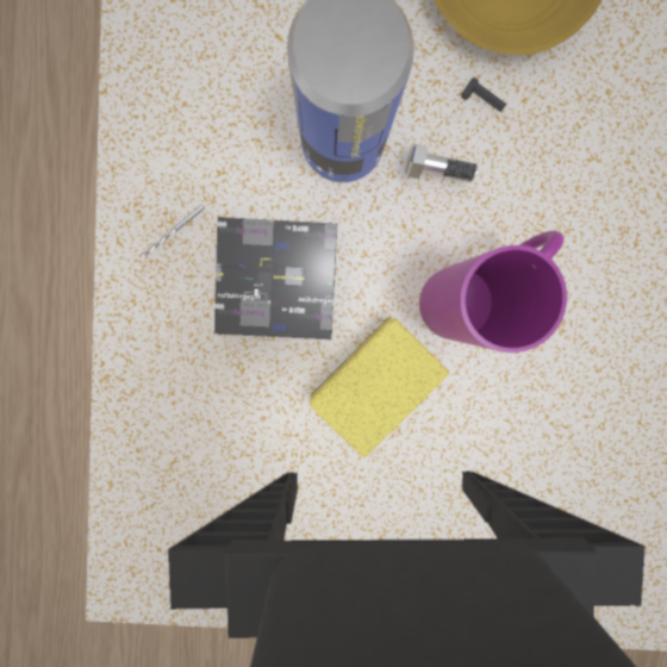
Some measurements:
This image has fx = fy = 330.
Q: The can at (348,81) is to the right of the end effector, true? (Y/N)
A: N
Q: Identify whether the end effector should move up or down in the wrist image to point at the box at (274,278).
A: Up
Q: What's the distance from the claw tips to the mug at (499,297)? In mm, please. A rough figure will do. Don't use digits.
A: Two hundred fifteen millimetres
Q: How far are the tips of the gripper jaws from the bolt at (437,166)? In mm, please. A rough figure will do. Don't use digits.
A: Two hundred fifty-seven millimetres
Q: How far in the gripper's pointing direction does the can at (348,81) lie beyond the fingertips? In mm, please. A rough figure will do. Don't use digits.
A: Sixty-one millimetres
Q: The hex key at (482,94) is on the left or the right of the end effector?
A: Right
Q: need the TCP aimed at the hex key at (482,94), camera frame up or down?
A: Up
